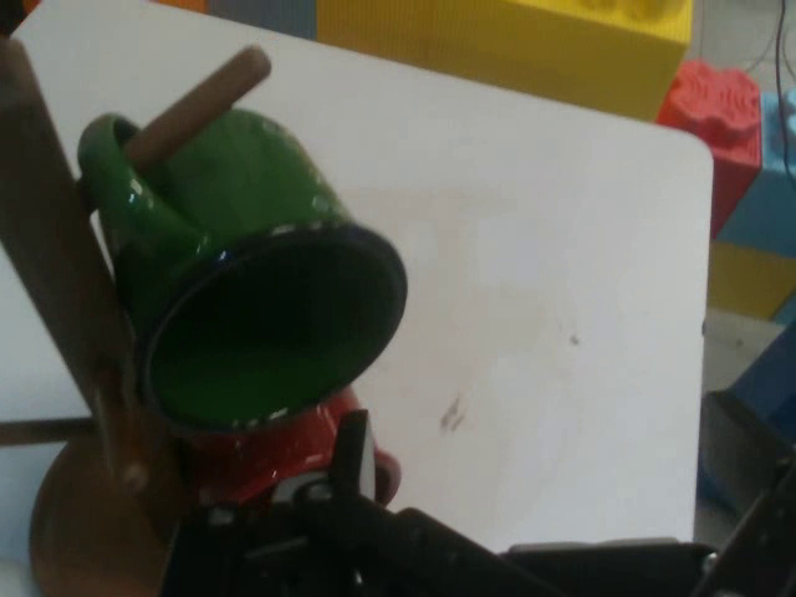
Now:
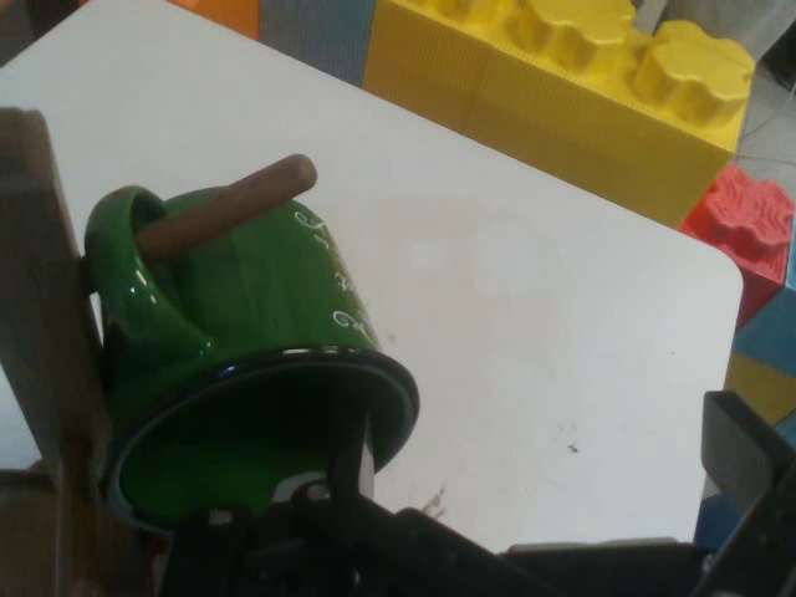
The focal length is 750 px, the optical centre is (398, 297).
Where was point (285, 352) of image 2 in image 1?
[273, 232]
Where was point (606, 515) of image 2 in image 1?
[616, 393]
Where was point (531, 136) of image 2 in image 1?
[490, 65]
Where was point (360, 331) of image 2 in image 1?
[339, 215]
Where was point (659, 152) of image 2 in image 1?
[617, 57]
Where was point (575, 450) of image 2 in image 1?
[577, 341]
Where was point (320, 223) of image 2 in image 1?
[289, 132]
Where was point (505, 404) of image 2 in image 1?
[504, 311]
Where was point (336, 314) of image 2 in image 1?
[315, 201]
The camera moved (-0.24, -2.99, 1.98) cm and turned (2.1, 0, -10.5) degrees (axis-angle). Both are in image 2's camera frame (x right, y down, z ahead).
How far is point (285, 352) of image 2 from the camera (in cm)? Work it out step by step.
Match in image 1: (273, 232)
Lens distortion: small
Corrected for the turn = (273, 232) rotated by (-2.1, 0, 10.5) degrees = (285, 238)
Shift in y = 238 - 352 = -114 px
Pixels from centre = 238 - 297 = -59 px
Depth = (focal length * move down - pixels from centre * move ahead) / shift = (750 * (-2.99) - (-59) * 1.98) / (-114) = (-2242.5 - (-116.82)) / (-114) = -2125.68 / (-114) = 18.6 cm
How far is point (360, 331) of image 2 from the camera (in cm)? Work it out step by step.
Match in image 1: (339, 215)
Lens distortion: small
Corrected for the turn = (339, 215) rotated by (-2.1, 0, 10.5) degrees = (353, 233)
Shift in y = 233 - 331 = -98 px
Pixels from centre = 233 - 297 = -64 px
Depth = (focal length * move down - pixels from centre * move ahead) / shift = (750 * (-2.99) - (-64) * 1.98) / (-98) = (-2242.5 - (-126.72)) / (-98) = -2115.78 / (-98) = 21.6 cm
